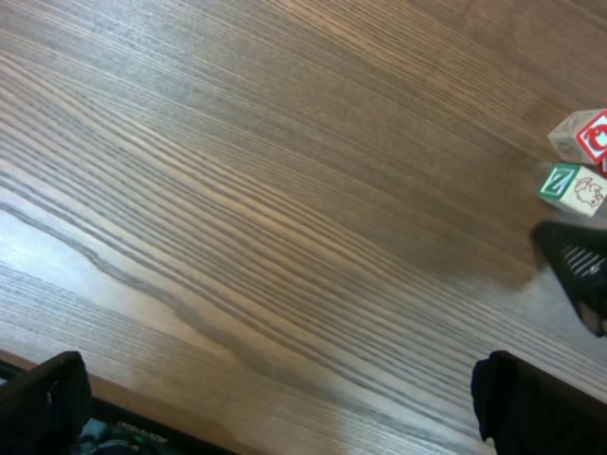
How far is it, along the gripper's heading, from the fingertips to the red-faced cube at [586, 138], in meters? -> 0.226 meters
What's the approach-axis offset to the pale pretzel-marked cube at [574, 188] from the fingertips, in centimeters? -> 21.7 centimeters
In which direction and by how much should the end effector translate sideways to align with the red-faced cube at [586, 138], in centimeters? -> Right: 21.8 centimeters
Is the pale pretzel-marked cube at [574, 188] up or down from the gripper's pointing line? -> Down
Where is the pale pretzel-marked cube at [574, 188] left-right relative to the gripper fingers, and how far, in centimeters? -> Right: 21.6 centimeters
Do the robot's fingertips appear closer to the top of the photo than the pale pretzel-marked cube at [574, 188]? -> No
